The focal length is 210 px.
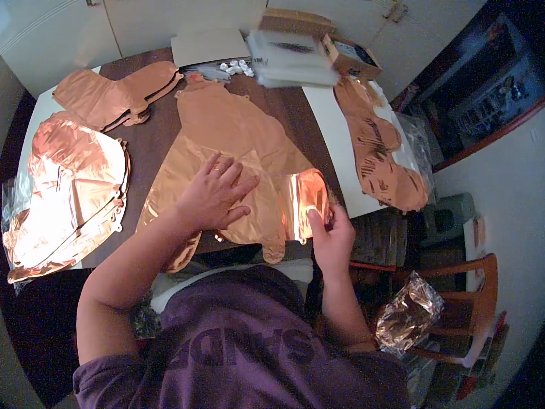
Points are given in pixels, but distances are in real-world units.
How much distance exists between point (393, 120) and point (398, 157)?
13.7 cm

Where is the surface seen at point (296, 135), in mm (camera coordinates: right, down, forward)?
(55, -150, 442)

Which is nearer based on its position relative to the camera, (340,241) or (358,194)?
(340,241)

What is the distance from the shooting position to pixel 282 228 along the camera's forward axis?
0.387 metres

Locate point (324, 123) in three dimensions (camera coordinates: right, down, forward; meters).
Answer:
(0.130, -0.193, 0.471)

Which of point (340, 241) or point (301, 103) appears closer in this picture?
point (340, 241)

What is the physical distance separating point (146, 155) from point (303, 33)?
597mm

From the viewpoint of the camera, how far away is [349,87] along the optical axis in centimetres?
51.5

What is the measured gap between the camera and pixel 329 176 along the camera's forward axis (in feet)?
1.446

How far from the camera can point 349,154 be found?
0.468m

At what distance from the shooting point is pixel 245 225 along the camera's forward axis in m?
0.370

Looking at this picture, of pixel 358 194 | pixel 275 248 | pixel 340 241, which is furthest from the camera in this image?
pixel 358 194

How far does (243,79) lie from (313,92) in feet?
0.608

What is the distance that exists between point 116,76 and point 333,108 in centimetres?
59.7

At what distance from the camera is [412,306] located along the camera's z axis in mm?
673

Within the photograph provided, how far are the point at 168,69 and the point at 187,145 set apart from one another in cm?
24.0

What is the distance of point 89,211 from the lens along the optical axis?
28.4 centimetres

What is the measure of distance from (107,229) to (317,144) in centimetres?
47.0

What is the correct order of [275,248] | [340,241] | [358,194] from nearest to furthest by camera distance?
[340,241]
[275,248]
[358,194]

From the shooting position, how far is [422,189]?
19.75 inches

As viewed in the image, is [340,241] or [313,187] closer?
[340,241]

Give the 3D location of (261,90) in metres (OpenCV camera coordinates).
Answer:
(-0.020, -0.272, 0.448)

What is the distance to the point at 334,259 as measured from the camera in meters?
0.318
